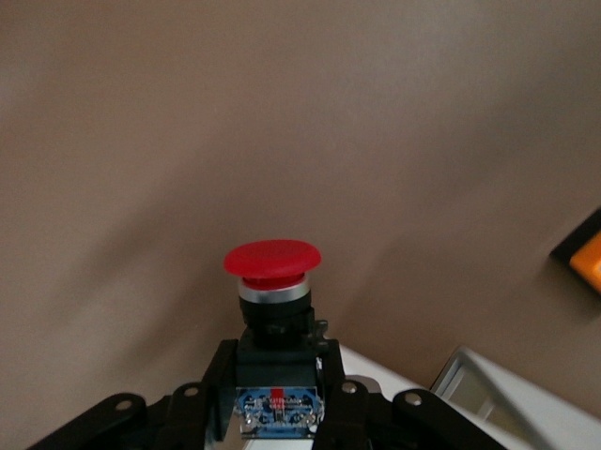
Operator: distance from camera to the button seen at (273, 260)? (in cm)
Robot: approx. 14.0 cm
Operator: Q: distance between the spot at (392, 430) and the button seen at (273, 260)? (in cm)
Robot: approx. 6.9 cm
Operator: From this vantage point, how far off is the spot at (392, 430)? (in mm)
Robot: approx. 103 mm
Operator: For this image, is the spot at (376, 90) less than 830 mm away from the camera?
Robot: yes
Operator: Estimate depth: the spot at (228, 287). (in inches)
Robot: approx. 16.1 in
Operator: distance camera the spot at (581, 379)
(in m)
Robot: approx. 0.404 m
